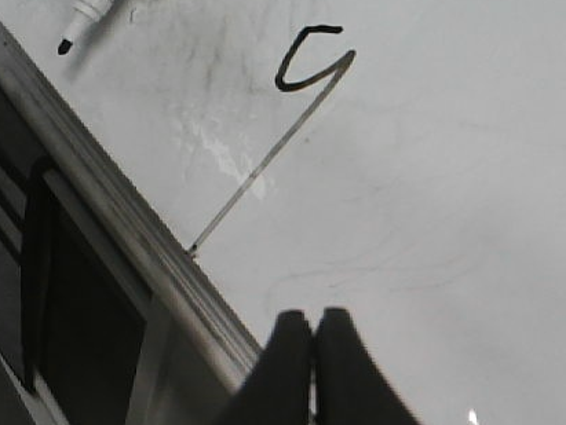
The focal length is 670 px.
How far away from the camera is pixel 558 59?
9.68 inches

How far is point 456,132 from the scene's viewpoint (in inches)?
10.11

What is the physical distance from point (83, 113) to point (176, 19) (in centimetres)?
6.5

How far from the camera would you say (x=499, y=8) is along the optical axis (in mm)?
260

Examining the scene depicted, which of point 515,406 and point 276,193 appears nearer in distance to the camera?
point 515,406

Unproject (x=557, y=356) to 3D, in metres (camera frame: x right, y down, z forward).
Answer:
(0.091, 0.048, 0.225)

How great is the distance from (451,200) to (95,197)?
161 millimetres

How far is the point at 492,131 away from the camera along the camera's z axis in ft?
0.82

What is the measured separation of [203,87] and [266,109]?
0.04m

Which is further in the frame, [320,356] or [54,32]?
[54,32]

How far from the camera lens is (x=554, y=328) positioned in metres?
0.23

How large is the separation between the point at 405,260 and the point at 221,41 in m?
0.14

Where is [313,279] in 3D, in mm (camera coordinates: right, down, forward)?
(12, 27, 270)

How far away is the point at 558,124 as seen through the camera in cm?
24.1

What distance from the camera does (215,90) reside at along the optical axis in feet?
1.02

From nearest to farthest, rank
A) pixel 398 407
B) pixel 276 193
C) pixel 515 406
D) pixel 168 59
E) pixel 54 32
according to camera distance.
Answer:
1. pixel 398 407
2. pixel 515 406
3. pixel 276 193
4. pixel 168 59
5. pixel 54 32

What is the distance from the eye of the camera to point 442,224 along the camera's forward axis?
251 millimetres

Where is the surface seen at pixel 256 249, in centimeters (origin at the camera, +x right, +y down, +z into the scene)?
(-1.1, 1.5, 28.3)

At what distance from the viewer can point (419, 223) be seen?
10.05 inches

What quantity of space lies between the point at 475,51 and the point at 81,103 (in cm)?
19.3

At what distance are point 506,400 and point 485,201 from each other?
7.0cm

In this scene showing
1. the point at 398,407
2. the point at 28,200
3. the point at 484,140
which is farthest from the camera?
the point at 28,200

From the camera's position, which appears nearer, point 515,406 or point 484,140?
point 515,406
